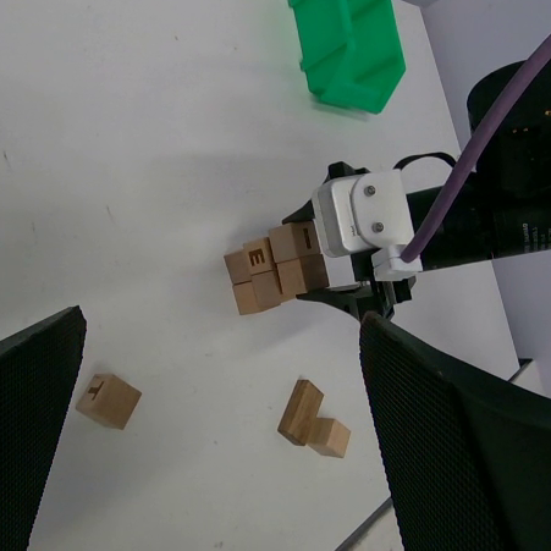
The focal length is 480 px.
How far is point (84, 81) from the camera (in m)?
0.41
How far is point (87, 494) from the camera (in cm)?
34.6
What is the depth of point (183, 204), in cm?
45.0
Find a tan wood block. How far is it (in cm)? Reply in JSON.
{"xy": [330, 435], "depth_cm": 47.7}
